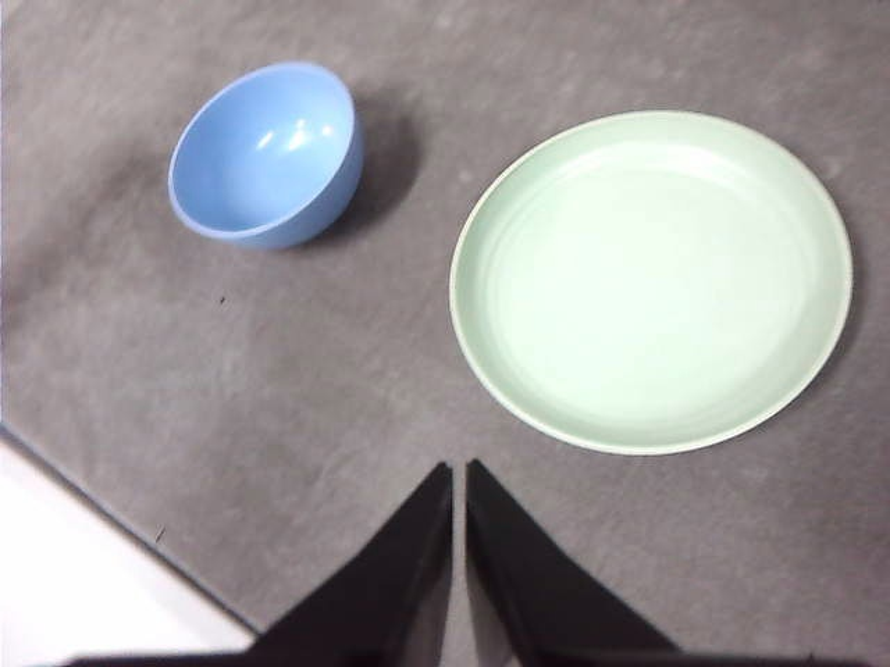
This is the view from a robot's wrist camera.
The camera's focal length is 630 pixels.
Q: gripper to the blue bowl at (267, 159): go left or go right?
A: Left
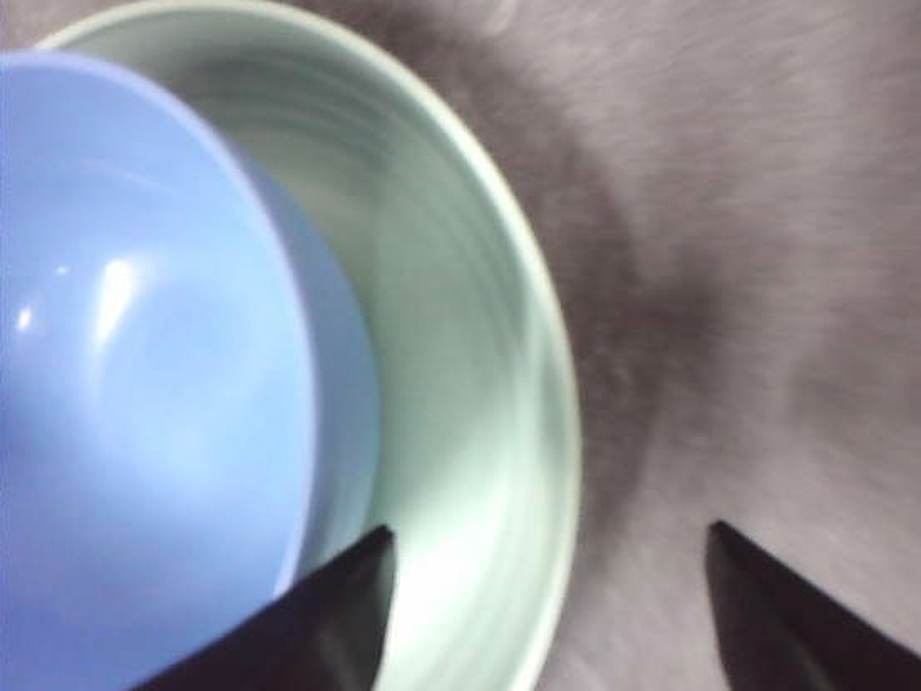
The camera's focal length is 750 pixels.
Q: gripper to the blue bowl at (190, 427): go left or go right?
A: Left
